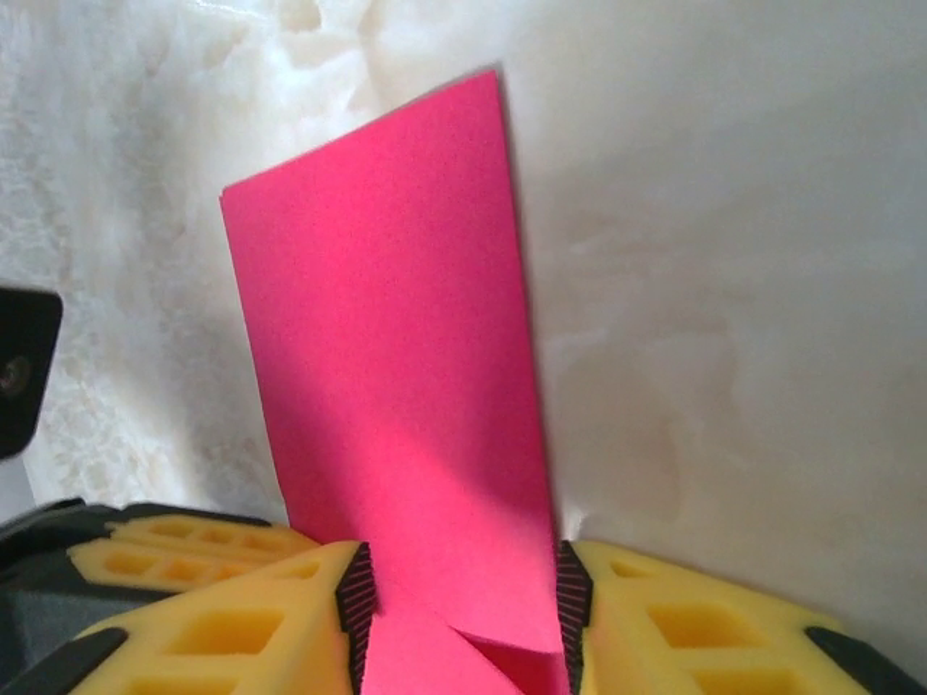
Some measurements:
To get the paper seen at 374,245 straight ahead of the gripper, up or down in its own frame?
up
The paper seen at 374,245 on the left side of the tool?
yep
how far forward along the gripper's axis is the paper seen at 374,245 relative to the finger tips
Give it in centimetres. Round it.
4 cm
